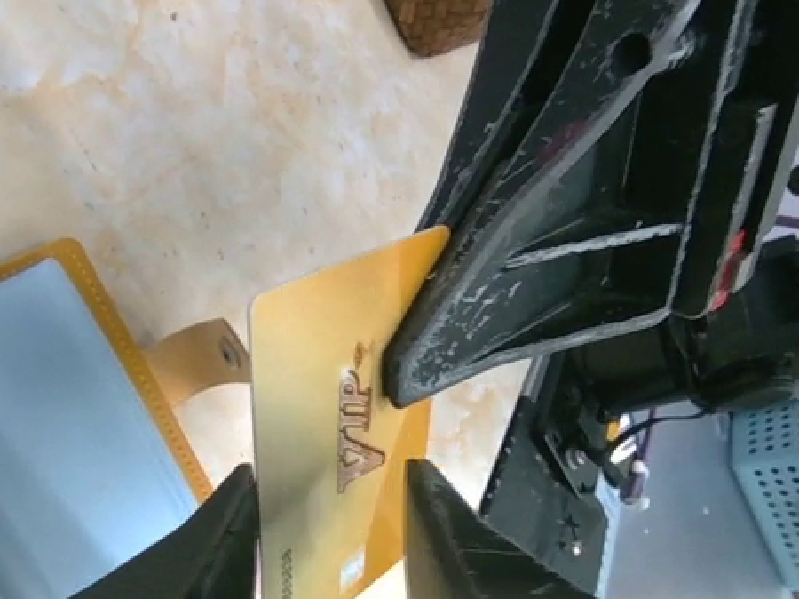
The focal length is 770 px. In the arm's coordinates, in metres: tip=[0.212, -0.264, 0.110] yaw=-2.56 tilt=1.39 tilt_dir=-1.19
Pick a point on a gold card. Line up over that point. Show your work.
Gold card: pixel (336, 439)
Going straight down, the gripper lands at: (325, 481)
Offset right in the image ~ 0.000 m
Offset up in the image ~ 0.007 m
Image right, in the arm's axes = (cos(yaw), sin(yaw)) = (cos(-2.56), sin(-2.56)) = (-0.836, -0.549)
Image up, in the arm's axes = (-sin(yaw), cos(yaw)) = (0.549, -0.836)
Move = offset right * image right + offset up * image up = 0.000 * (-0.836, -0.549) + 0.007 * (0.549, -0.836) = (0.004, -0.006) m
Target = tip + move = (0.212, -0.264) + (0.004, -0.006) = (0.216, -0.270) m
Length of the move = sqrt(0.004**2 + (-0.006)**2) = 0.007 m
Lined up before moving (within 0.02 m)? 0.007 < 0.02, so yes
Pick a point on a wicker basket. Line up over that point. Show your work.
Wicker basket: pixel (446, 6)
Going straight down, the gripper lands at: (325, 481)
Offset right in the image ~ 0.157 m
Offset up in the image ~ 0.321 m
Image right, in the arm's axes = (cos(yaw), sin(yaw)) = (cos(-2.56), sin(-2.56)) = (-0.836, -0.549)
Image up, in the arm's axes = (-sin(yaw), cos(yaw)) = (0.549, -0.836)
Move = offset right * image right + offset up * image up = 0.157 * (-0.836, -0.549) + 0.321 * (0.549, -0.836) = (0.045, -0.355) m
Target = tip + move = (0.212, -0.264) + (0.045, -0.355) = (0.257, -0.619) m
Length of the move = sqrt(0.045**2 + (-0.355)**2) = 0.358 m
Lined up before moving (within 0.02 m)? 0.358 >= 0.02, so no
